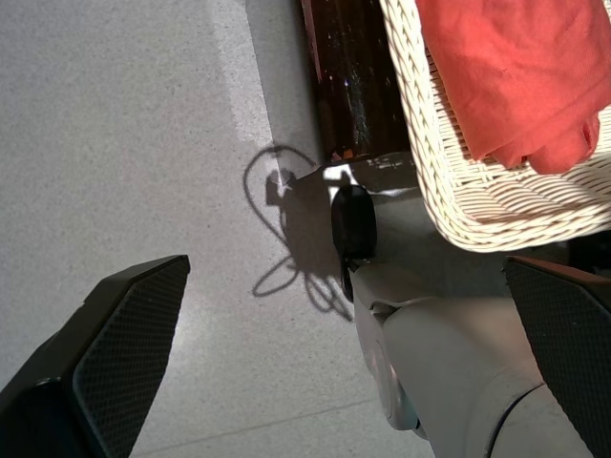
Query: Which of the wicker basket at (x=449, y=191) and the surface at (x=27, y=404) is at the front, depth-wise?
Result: surface at (x=27, y=404)
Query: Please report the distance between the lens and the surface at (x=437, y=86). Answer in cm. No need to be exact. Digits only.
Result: 26
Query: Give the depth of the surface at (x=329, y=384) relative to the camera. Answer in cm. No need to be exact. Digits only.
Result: 68
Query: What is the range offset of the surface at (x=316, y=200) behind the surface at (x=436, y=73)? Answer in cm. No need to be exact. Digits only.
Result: 37
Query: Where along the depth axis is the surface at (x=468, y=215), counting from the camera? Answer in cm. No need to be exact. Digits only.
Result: 24
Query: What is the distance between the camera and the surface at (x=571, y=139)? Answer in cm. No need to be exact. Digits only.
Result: 23
